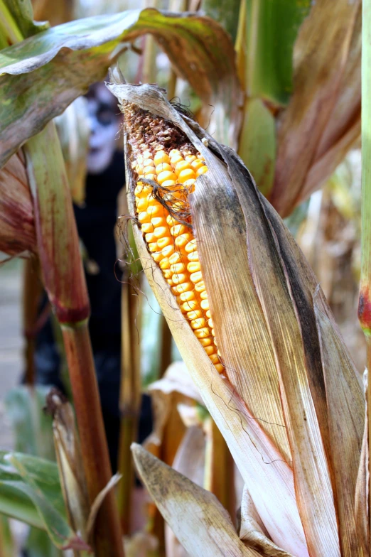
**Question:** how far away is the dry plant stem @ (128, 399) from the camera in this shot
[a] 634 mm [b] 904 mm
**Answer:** a

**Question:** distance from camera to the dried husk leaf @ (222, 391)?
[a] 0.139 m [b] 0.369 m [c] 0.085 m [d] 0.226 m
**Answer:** b

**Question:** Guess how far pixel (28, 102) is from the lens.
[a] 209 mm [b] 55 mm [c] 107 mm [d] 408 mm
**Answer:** d

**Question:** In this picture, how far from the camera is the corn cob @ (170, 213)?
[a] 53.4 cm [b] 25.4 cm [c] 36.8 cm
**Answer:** c

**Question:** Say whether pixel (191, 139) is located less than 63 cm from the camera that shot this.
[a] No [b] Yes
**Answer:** b

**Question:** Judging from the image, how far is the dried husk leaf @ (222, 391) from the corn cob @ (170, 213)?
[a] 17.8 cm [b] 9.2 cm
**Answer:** b

